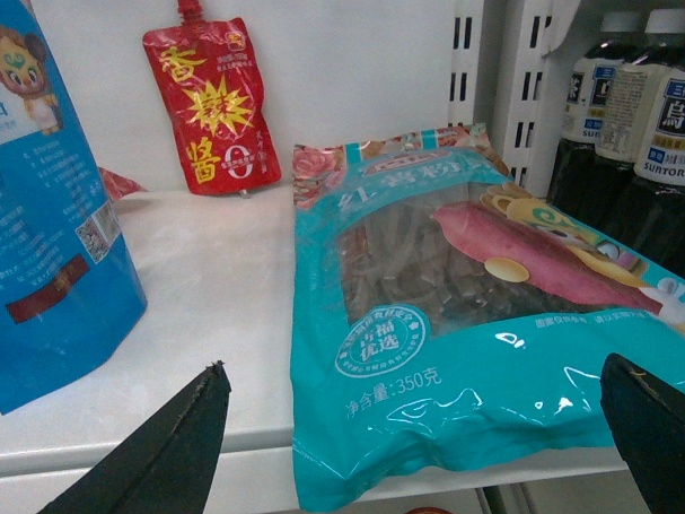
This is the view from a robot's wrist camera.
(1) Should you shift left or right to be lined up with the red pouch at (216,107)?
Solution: left
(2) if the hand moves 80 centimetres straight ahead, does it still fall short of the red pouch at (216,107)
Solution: No.
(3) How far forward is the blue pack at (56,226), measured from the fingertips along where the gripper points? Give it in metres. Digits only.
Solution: 0.12
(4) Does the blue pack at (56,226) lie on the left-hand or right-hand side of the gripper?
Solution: left
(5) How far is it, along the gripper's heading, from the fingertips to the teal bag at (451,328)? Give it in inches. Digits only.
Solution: 3
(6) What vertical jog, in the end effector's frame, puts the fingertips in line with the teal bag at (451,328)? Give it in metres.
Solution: 0.04 down
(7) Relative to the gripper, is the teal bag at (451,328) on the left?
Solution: No.
